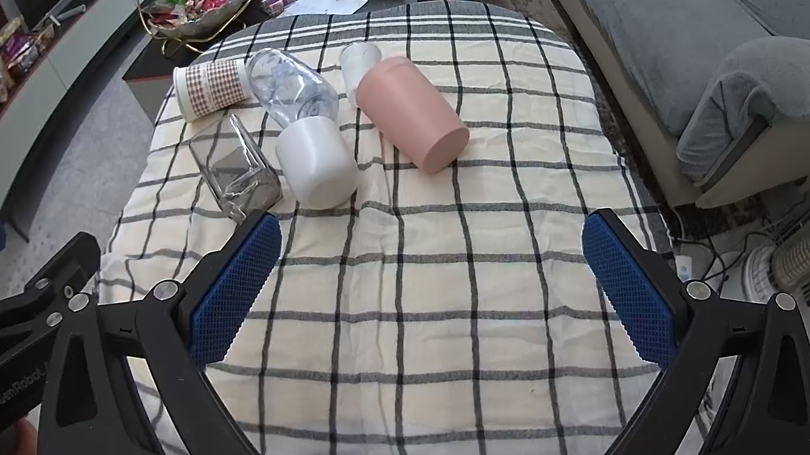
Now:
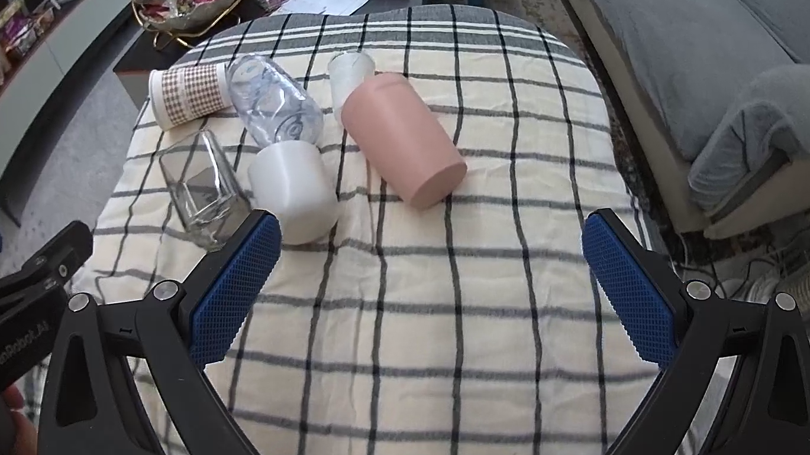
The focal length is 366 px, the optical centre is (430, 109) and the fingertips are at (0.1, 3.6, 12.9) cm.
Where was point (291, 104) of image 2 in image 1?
[308, 90]
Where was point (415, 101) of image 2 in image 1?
[421, 79]
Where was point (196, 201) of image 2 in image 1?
[222, 181]
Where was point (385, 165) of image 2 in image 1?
[397, 135]
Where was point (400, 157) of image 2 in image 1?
[410, 127]
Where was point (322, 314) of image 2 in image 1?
[348, 270]
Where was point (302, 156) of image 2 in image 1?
[324, 129]
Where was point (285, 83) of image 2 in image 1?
[303, 70]
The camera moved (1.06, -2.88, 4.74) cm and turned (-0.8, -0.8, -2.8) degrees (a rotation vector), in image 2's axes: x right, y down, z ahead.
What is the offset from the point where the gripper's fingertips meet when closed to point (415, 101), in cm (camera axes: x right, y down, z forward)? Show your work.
Same point in image 1: (421, 79)
Lens distortion: small
Without the rotation = (421, 79) rotated by (0.8, 0.8, 2.8) degrees = (428, 74)
Shift in y = 74 − 101 = -27 px
Pixels from centre = 74 − 109 = -35 px
Depth = (focal length × move down − pixels from centre × move ahead) ÷ shift = (366 × (-2.88) − (-35) × 4.74) ÷ (-27) = (-1054.08 − (-165.9)) ÷ (-27) = -888.18 ÷ (-27) = 32.9 cm
Right of the camera = (x − centre x) × depth ÷ focal length = (415 − 430) × 32.9 ÷ 366 = -1.3 cm
Down from the camera = (y − centre y) × depth ÷ focal length = (101 − 109) × 32.9 ÷ 366 = -0.7 cm
From the fingertips = (right, down, depth) − fingertips = (-1.3, -0.7, 32.9) − (0.1, 3.6, 12.9) = (-1.4, -4.3, 20.0) cm
Between the fingers? no
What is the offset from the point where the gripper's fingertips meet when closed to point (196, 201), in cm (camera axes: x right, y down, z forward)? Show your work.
Same point in image 1: (222, 181)
Lens distortion: too large to triangulate
Depth ≈ 25.1 cm
Right of the camera ≈ -19.4 cm
Down from the camera ≈ 7.6 cm
From the fingertips = (right, down, depth) − fingertips = (-19.4, 7.6, 25.1) − (0.1, 3.6, 12.9) = (-19.5, 4.0, 12.2) cm
Between the fingers? no
